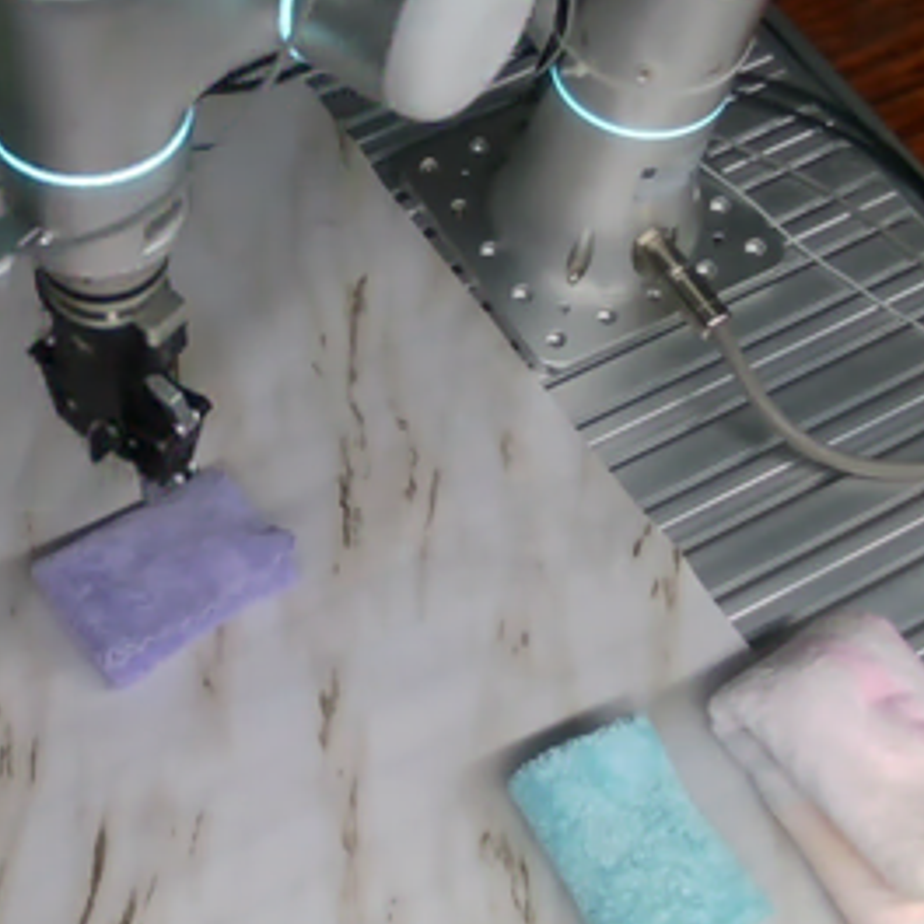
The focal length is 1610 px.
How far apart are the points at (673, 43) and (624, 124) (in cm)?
7.8
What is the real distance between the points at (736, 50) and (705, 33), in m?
0.043
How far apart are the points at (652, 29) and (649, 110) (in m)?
0.069
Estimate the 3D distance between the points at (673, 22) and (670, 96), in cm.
6.5
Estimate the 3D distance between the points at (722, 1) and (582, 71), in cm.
11.3
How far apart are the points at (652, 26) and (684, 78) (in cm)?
5.0
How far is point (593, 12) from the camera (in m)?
1.028
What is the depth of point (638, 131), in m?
1.079
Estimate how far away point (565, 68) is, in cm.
108.6
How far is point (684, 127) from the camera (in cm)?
107.9
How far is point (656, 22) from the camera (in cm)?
99.7
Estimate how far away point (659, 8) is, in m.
0.987
